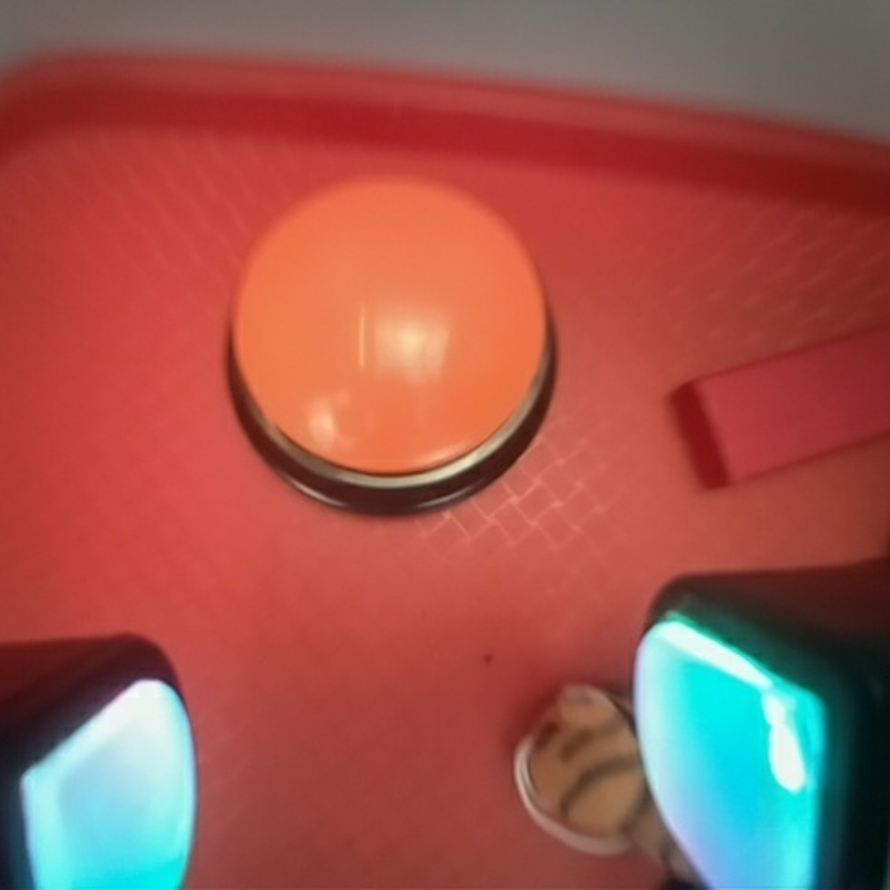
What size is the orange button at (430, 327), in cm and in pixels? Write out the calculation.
Actual size ≈ 7.1 cm
Edges: (234, 327), (547, 327)
Apparent size = 547 − 234 = 313 px
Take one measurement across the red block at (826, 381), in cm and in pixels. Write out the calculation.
Actual size ≈ 2.8 cm
Edges: (816, 345), (846, 445)
Apparent size = √((846 − 816)² + (445 − 345)²) = 104 px
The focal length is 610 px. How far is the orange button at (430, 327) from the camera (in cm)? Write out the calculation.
Distance from the camera = focal length × actual size ÷ apparent size = 610 × 7.1 ÷ 313 = 13.8 cm
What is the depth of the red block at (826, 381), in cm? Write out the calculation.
Distance from the camera = focal length × actual size ÷ apparent size = 610 × 2.8 ÷ 104 = 16.4 cm
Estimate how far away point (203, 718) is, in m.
0.15
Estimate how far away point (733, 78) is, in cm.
18.8
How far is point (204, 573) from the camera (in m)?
0.16
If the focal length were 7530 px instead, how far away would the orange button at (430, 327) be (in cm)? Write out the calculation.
Distance from the camera = focal length × actual size ÷ apparent size = 7530 × 7.1 ÷ 313 = 170.8 cm
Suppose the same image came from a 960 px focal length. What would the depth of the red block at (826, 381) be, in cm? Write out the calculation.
Distance from the camera = focal length × actual size ÷ apparent size = 960 × 2.8 ÷ 104 = 25.8 cm
